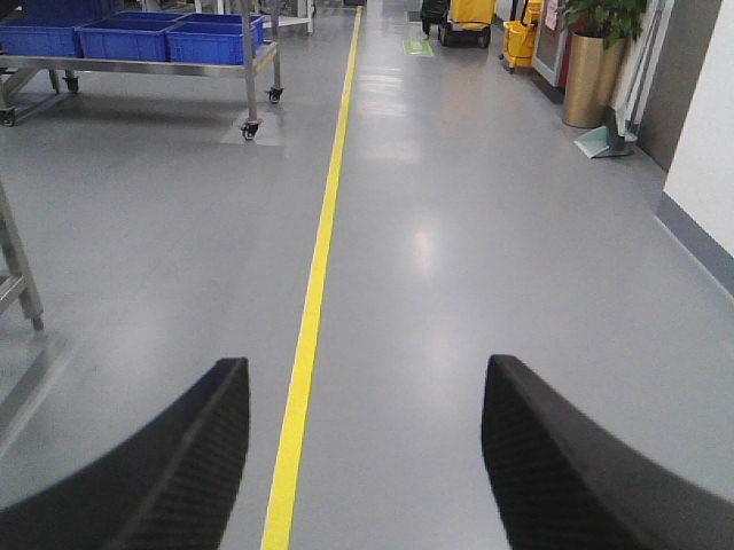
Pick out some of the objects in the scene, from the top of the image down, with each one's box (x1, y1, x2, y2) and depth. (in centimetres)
1. potted green plant: [559, 0, 647, 127]; 336.7 cm
2. dust mop: [575, 0, 665, 158]; 315.8 cm
3. blue plastic bin: [166, 16, 264, 64]; 308.7 cm
4. blue plastic bin: [0, 17, 83, 57]; 309.3 cm
5. blue plastic bin: [77, 18, 172, 62]; 308.5 cm

